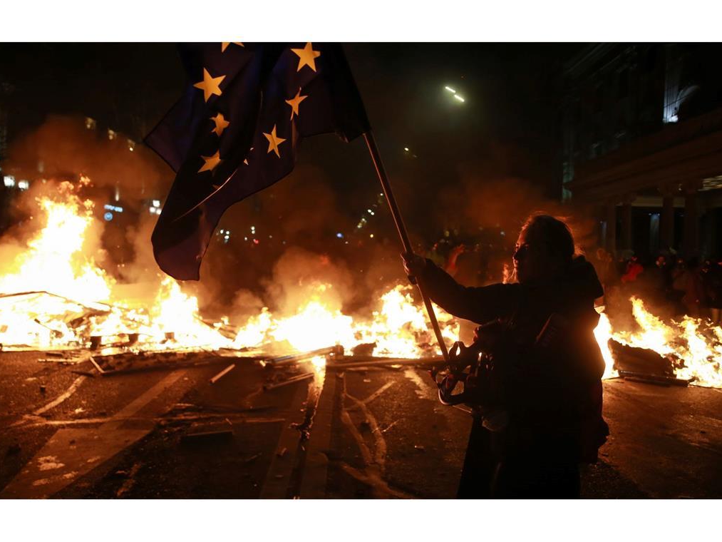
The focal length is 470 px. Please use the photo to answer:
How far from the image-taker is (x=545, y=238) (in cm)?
219

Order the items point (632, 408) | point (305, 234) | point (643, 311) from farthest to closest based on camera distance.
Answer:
point (305, 234), point (643, 311), point (632, 408)

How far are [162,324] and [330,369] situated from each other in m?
4.06

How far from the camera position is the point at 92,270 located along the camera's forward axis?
12.1 meters

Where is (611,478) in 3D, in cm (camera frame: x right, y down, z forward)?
(203, 167, 374)

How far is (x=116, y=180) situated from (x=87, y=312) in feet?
38.7

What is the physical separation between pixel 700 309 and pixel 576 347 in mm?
10924

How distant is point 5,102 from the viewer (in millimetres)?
28574

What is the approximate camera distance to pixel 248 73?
2.63 m

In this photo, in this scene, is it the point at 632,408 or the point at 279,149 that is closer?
the point at 279,149

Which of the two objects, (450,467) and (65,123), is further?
(65,123)

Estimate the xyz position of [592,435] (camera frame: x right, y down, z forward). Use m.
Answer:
(1.02, 0.72, 2.03)

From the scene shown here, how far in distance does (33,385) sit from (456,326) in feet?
22.1

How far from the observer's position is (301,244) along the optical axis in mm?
16096

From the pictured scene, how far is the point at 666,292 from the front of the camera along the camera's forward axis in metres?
11.9

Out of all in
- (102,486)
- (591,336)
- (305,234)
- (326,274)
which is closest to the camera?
(591,336)

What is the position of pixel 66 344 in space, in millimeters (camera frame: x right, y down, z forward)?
(-5130, 1285, 8161)

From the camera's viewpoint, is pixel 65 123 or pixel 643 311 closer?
pixel 643 311

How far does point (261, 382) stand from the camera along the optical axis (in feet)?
20.7

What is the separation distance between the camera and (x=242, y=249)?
649 inches

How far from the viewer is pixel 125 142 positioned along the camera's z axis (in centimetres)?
2260

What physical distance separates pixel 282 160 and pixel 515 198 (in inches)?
627

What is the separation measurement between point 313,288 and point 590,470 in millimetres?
10121
